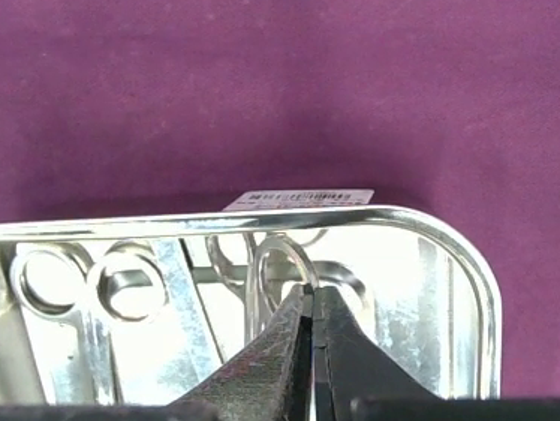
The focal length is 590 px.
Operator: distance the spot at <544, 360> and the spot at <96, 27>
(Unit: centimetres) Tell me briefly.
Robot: Straight line: 17.3 centimeters.
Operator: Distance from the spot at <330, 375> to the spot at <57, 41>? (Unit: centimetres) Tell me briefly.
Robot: Somewhere around 13.6 centimeters.
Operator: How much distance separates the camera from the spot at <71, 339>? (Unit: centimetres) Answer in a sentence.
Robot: It's 20.8 centimeters away.
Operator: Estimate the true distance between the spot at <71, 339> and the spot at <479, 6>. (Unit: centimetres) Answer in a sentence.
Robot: They're about 16.9 centimeters apart.
